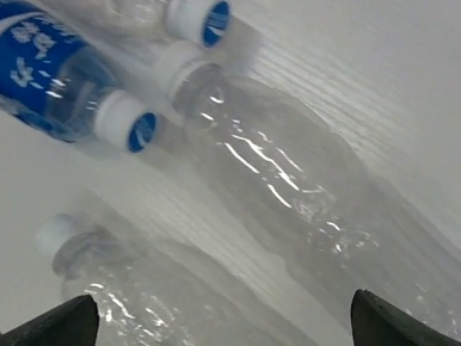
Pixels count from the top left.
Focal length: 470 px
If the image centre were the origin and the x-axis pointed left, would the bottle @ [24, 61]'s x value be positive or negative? positive
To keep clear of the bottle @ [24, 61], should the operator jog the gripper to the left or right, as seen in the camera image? right
